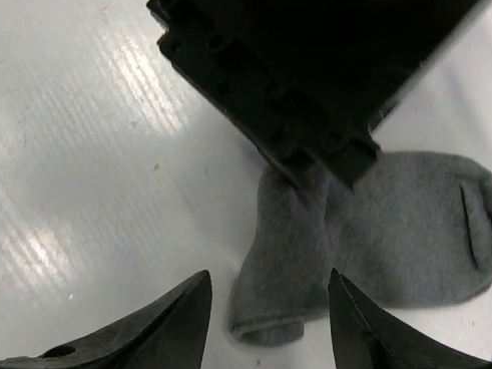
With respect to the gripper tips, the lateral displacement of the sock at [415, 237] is 3 in right.
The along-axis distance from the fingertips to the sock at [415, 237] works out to 2 in.
